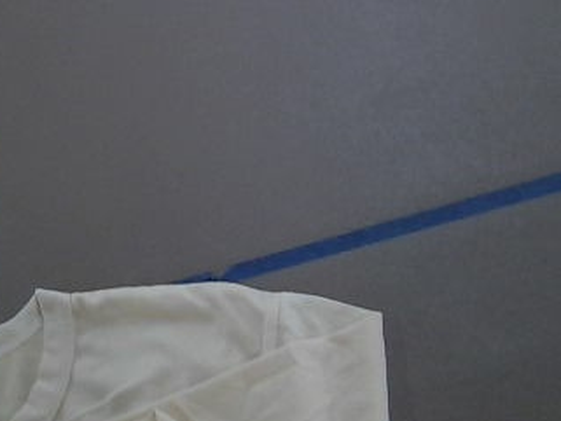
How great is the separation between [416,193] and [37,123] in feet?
0.754

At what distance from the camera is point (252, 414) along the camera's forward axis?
0.373m

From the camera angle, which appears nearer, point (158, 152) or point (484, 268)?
point (484, 268)

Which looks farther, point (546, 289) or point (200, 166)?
point (200, 166)

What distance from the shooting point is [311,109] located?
462 mm

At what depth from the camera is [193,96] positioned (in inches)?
18.81

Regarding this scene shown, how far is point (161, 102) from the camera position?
1.573 feet

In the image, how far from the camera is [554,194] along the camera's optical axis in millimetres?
415

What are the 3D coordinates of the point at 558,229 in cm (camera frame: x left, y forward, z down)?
(-13.3, 40.4, 1.0)

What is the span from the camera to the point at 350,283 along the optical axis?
405 mm

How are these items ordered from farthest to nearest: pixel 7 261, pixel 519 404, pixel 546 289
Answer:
pixel 7 261 > pixel 546 289 > pixel 519 404

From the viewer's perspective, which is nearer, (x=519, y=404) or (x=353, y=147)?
(x=519, y=404)

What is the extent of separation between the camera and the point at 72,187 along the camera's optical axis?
457 mm

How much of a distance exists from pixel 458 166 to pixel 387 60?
8.2 centimetres

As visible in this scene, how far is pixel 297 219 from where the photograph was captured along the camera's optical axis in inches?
16.81

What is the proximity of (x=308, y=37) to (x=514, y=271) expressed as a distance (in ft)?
0.612

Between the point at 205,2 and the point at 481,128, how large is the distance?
7.55 inches

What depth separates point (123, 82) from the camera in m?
0.491

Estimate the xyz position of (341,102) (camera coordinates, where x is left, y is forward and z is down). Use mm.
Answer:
(-34, 461, -60)

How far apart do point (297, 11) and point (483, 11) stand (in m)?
0.107

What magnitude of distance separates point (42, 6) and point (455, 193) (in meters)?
0.301

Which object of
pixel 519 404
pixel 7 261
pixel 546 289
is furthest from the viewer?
pixel 7 261

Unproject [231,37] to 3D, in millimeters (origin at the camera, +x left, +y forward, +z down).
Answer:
(30, 497, -105)
